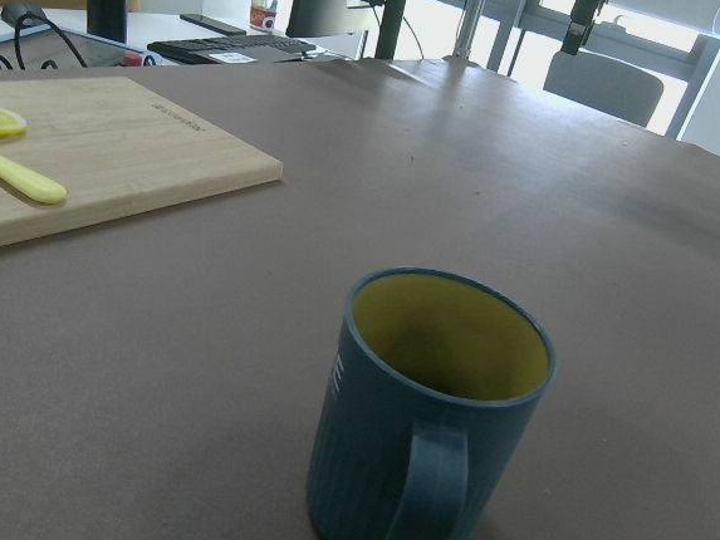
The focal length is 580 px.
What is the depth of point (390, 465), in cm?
19.7
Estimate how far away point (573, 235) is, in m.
0.605
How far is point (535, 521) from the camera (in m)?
0.273
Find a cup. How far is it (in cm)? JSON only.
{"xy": [442, 367], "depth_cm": 26.7}
